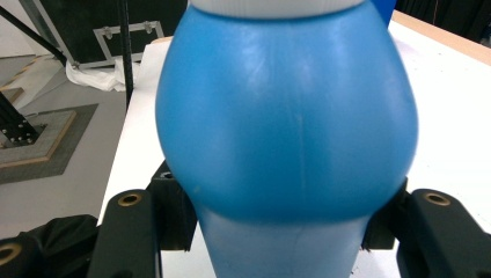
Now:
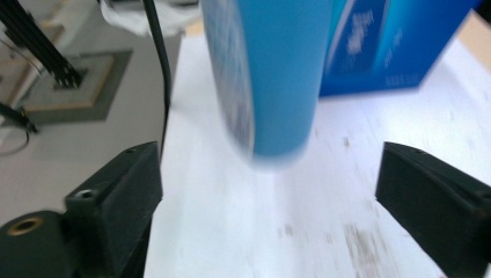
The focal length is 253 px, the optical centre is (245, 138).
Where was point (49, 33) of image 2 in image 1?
[6, 94]
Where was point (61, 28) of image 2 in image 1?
[20, 90]
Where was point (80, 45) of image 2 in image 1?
[40, 104]
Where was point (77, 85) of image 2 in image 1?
[31, 140]
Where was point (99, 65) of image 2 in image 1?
[59, 119]
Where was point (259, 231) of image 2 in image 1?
hidden
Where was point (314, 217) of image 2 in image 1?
hidden
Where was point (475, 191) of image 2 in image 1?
on the gripper
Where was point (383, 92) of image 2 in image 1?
hidden
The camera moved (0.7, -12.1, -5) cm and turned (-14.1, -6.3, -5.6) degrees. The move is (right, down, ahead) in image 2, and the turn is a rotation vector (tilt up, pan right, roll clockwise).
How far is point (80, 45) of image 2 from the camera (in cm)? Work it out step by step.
Same point in image 1: (40, 104)
Lens distortion: small
With the camera's turn undone = (40, 104) rotated by (14.1, 6.3, 5.6) degrees = (77, 24)
Parallax in y = 24 − 45 = -21 px
Pixels from centre = 24 − 138 = -114 px
Depth = (focal length × move down − pixels from centre × move ahead) ÷ parallax = (253 × (-12.1) − (-114) × (-5)) ÷ (-21) = (-3061.3 − 570) ÷ (-21) = -3631.3 ÷ (-21) = 172.9 cm
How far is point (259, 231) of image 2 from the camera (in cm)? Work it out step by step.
Same point in image 1: hidden, so can't triangulate
Depth by eye ≈ 28.6 cm
